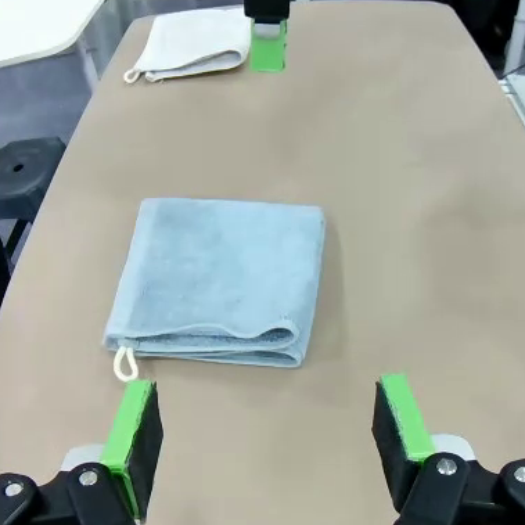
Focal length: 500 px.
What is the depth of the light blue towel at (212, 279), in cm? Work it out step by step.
Actual size ≈ 17.8 cm
Endpoints: (123, 272), (318, 288)
Apparent size = sqrt((318 - 123)^2 + (288 - 272)^2) = 196 px
Depth = focal length * actual size / apparent size = 500 * 17.8 / 196 = 45.4 cm
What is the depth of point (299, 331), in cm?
40.9
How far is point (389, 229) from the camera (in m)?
0.48
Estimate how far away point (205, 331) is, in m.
0.42
